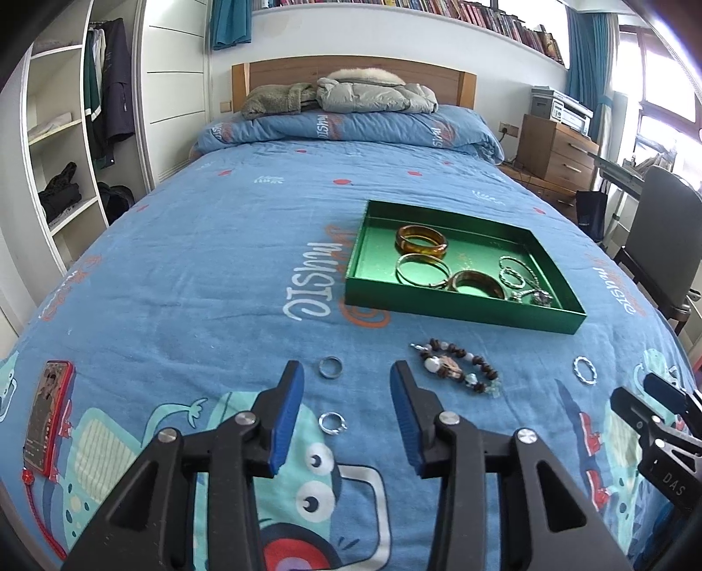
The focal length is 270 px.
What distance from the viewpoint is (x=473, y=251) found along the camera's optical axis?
1.233 ft

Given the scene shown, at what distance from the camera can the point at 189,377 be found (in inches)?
8.17

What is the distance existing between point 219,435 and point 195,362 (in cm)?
18.9

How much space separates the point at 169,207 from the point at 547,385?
0.76 metres

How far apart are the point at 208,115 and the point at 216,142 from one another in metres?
0.71

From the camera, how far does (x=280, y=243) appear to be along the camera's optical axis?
0.37m

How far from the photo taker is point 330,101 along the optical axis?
989mm

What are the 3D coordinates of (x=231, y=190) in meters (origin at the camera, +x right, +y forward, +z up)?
(-0.272, 0.556, 0.246)

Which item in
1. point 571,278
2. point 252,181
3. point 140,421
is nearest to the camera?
point 140,421

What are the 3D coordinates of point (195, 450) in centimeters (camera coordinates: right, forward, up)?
(-4.6, 6.2, -4.7)

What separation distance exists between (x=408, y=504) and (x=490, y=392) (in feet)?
0.39

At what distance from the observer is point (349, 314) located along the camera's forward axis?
27.1 cm

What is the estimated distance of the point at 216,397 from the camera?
196mm

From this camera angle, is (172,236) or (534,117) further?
(534,117)

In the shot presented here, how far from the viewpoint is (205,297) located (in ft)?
0.93

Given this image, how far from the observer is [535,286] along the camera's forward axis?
316mm

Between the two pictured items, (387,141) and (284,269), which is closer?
(284,269)

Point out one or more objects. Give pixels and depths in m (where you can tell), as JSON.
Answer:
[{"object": "red phone", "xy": [47, 422]}, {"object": "green tray", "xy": [461, 308], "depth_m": 0.258}, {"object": "silver ring", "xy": [332, 423]}, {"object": "beaded bracelet", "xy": [459, 369]}, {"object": "twisted silver bangle", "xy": [585, 370]}, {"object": "dark band ring", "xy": [330, 366]}]
